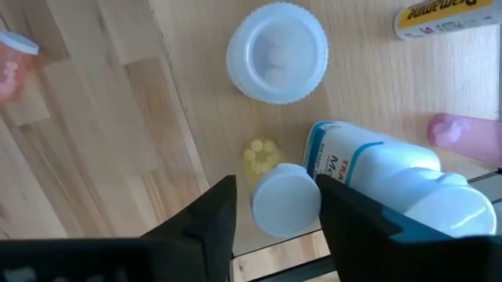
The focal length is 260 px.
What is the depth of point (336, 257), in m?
0.087
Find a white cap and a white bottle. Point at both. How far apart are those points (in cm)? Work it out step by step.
White cap: pixel (286, 198), depth ≈ 8.9 cm
White bottle: pixel (384, 167), depth ≈ 8.9 cm
Offset across the image ≈ 3.6 cm
Depth offset = 8.9 − 8.9 = 0.0 cm
Straight-line distance = √(offset across the image² + depth offset²) = √(3.6² + 0.0²) = 3.6 cm
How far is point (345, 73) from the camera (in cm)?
14.8
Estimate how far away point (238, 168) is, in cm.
15.3
